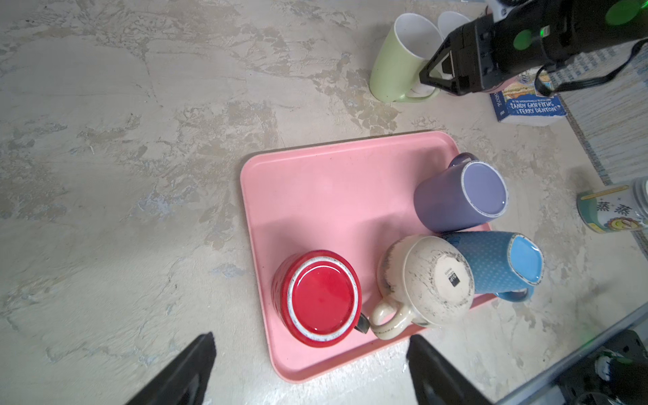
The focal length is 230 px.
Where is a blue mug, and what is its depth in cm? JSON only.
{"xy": [491, 267], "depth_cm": 26.4}
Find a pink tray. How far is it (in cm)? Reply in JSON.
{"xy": [316, 182], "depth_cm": 34.0}
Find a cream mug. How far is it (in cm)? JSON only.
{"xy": [434, 280], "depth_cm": 24.0}
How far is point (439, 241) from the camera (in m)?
0.266
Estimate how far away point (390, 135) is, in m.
0.400
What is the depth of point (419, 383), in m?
0.088
